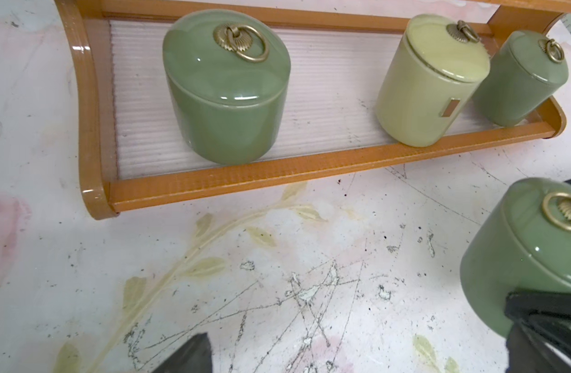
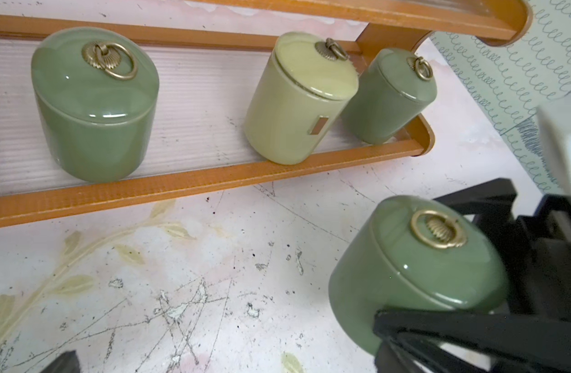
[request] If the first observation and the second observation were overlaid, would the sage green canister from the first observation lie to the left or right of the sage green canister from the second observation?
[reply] Right
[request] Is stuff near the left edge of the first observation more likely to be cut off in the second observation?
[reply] Yes
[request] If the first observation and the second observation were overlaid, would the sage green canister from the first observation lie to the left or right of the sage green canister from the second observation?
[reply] Right
